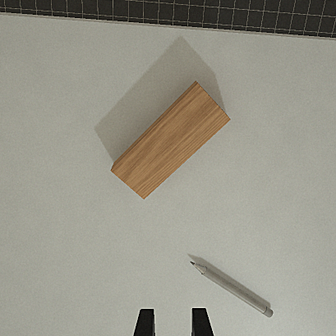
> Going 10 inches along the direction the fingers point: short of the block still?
No
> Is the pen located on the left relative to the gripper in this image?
No
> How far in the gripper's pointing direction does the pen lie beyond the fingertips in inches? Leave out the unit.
8.1
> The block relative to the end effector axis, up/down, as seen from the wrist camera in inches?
0.7 up
